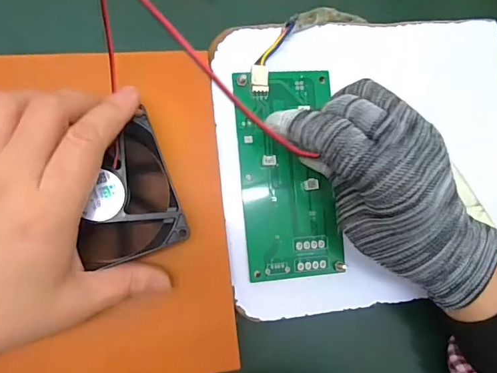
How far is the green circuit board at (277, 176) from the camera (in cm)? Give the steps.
Opposite edges: (279, 72), (297, 278)
Real size ≈ 13.5 cm
Apparent size = √((297 - 279)² + (278 - 72)²) = 207 px
Focal length ≈ 420 px
Depth = focal length × real size / apparent size = 420 × 13.5 / 207 = 27.4 cm
